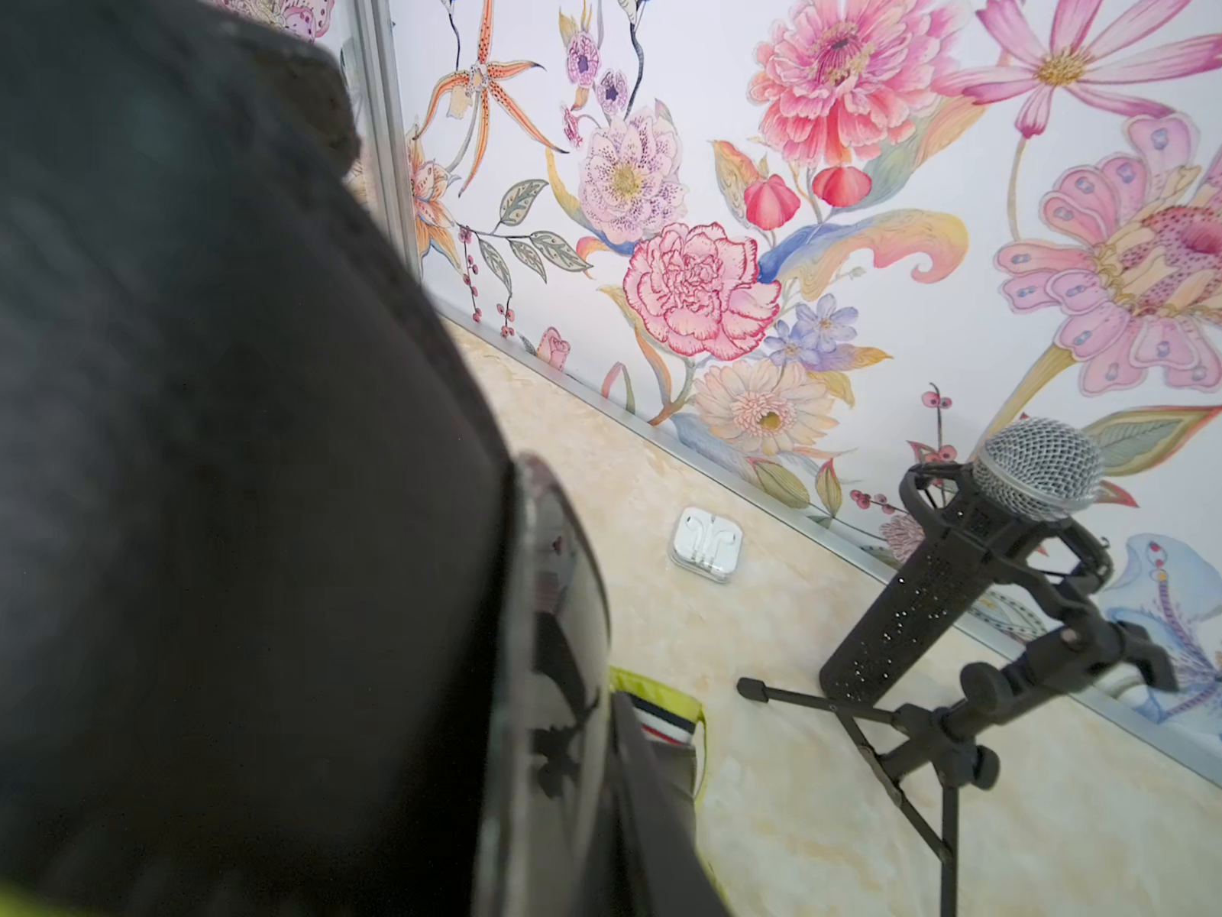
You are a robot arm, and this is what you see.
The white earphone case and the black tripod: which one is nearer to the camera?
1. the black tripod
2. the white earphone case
1. the black tripod

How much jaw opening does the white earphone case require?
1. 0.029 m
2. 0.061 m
2. 0.061 m

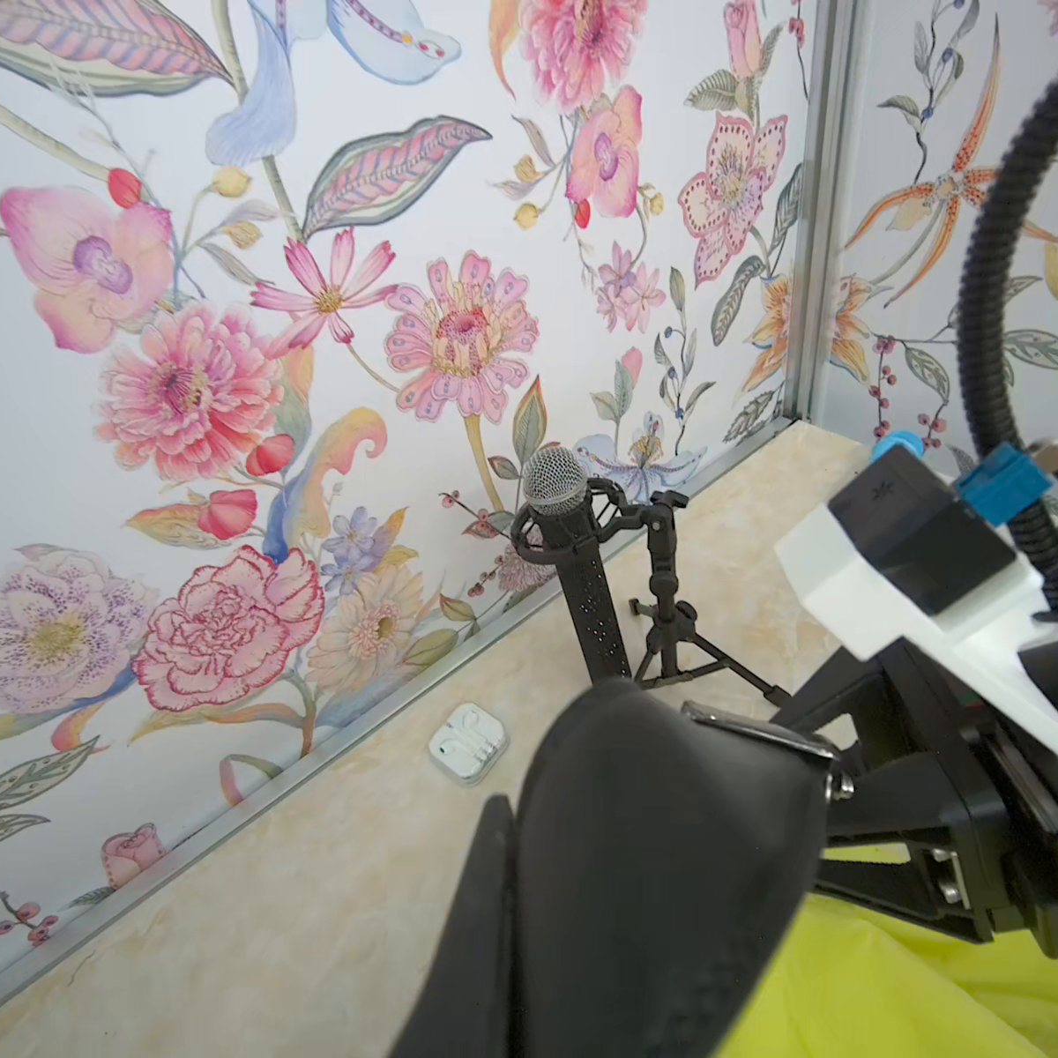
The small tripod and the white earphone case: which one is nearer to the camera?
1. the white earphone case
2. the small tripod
2. the small tripod

